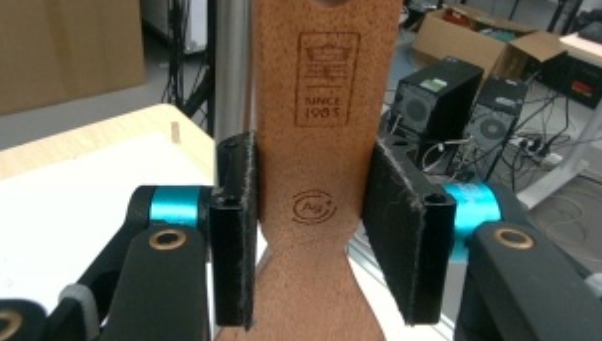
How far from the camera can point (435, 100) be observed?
155.9 cm

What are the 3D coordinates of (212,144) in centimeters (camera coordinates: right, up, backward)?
(-14.1, 4.1, -67.4)

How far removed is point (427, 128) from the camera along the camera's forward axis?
1.636 metres

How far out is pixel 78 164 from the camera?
0.595m

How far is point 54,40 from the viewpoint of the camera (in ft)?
5.748

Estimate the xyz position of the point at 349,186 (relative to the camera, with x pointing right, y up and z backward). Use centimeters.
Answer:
(1.0, -0.3, -9.5)

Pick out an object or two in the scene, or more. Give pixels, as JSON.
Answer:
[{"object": "pole", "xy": [232, 24]}]

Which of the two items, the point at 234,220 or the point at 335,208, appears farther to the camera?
the point at 335,208

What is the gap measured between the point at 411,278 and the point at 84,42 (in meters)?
2.101

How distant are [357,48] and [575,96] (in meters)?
2.822

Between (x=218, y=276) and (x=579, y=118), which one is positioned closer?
(x=218, y=276)

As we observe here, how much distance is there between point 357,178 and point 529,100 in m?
2.583

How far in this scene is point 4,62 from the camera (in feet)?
5.511

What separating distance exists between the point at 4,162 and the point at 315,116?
26.20 inches

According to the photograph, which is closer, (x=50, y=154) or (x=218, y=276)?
(x=218, y=276)

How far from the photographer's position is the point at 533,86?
2.507 m

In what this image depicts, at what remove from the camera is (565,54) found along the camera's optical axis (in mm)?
2406

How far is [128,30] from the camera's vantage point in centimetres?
193.6
